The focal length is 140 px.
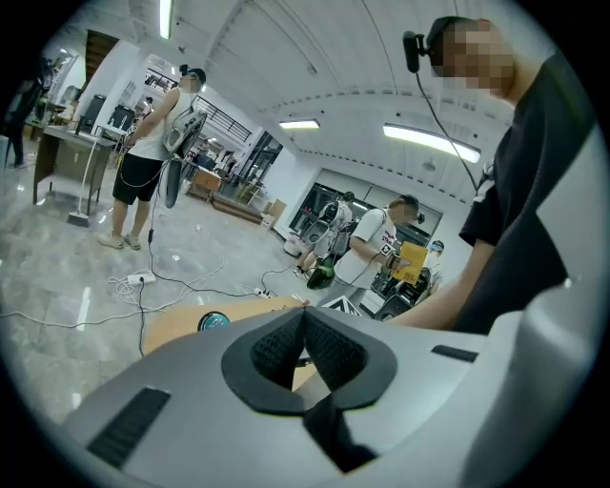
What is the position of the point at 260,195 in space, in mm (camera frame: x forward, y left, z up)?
(4627, 1465, 1519)

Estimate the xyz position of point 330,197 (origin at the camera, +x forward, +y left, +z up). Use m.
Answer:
(3.852, -0.724, 1.193)

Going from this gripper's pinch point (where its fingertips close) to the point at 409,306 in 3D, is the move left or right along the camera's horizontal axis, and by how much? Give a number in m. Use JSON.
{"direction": "right", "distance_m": 1.121}

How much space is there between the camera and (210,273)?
1.37 metres

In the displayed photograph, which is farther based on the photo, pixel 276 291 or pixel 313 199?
pixel 313 199

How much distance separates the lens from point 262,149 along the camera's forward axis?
5.41 metres

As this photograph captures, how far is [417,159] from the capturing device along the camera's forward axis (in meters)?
1.87

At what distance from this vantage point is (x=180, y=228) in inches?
65.28

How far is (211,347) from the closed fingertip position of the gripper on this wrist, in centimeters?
7.7

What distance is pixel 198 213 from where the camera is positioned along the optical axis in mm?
2416

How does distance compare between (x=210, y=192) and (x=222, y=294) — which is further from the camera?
(x=210, y=192)

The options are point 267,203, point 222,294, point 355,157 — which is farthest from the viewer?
point 267,203

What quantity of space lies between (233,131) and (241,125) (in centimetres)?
42.7

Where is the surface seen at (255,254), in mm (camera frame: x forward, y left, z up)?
(2407, 833, -230)

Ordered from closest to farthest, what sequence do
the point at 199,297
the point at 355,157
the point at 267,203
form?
the point at 199,297
the point at 355,157
the point at 267,203

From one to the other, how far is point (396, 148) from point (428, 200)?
124.9cm

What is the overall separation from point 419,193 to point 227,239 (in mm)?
3785

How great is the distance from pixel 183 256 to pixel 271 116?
374.0 centimetres

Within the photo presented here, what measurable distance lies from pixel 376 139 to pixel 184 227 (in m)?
3.44

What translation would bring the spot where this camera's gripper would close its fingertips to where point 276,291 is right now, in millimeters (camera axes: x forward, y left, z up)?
(1682, 362, -604)

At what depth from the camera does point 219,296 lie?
3.876 ft

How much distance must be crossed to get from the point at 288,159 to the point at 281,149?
76.0 centimetres

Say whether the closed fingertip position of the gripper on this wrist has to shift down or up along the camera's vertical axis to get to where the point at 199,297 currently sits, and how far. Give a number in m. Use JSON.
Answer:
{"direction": "down", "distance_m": 0.438}

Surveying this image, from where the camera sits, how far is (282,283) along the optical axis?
6.689 ft

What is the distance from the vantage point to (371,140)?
2.18 m

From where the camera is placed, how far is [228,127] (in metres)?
4.52

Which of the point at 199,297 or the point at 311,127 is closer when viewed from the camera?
the point at 199,297
